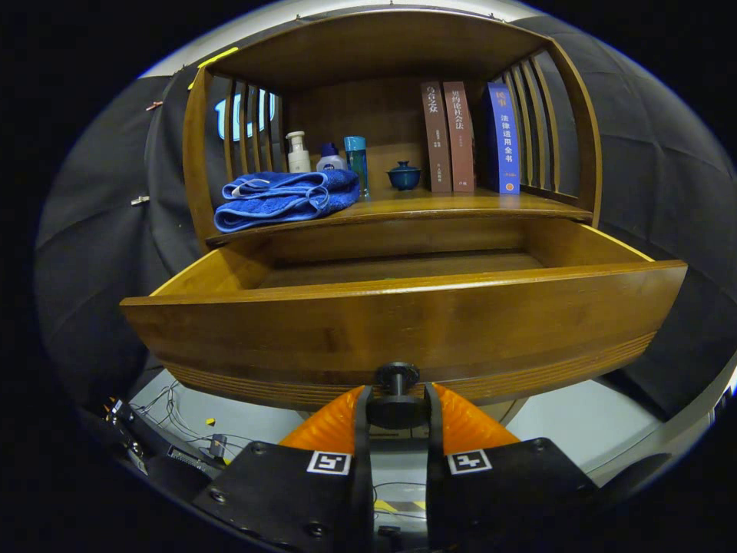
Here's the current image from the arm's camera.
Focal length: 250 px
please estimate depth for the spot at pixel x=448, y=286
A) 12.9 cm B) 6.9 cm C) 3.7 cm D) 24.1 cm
A)

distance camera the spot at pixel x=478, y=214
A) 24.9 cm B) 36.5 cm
A)

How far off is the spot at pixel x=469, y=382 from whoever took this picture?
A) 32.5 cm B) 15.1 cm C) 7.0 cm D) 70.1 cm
B)

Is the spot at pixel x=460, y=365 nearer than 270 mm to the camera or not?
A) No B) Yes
B)

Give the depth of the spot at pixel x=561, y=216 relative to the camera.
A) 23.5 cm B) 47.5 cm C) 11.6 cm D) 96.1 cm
A)

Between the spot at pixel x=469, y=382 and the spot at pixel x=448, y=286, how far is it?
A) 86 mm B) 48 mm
A)

